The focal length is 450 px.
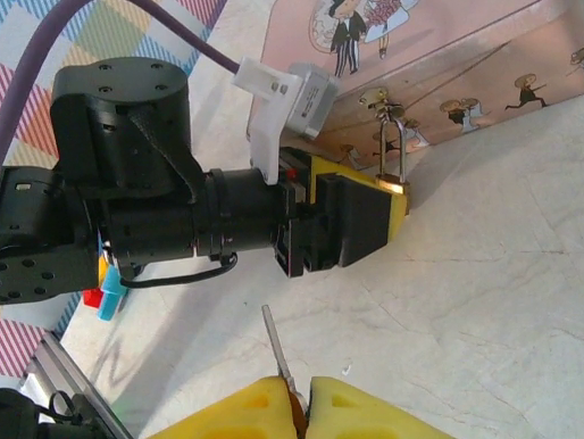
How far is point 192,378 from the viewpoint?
43.0cm

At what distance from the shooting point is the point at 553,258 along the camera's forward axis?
258 mm

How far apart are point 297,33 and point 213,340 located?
29.4cm

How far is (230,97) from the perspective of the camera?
0.625m

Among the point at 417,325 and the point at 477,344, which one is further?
the point at 417,325

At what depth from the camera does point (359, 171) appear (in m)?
0.384

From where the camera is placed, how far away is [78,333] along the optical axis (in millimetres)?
639

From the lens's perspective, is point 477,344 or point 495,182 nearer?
point 477,344

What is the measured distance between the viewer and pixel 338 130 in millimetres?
341

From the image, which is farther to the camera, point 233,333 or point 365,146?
point 233,333

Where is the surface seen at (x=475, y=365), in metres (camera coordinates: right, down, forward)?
(0.109, 0.087, 0.262)

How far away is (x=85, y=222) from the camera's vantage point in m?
0.247

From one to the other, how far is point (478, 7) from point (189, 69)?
66.6 centimetres

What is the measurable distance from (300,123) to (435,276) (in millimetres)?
138

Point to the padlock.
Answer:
[393, 187]

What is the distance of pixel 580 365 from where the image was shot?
0.747ft

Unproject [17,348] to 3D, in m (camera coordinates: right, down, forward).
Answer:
(-0.442, 0.208, 0.704)

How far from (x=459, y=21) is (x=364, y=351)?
0.223 meters

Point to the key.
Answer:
(275, 341)
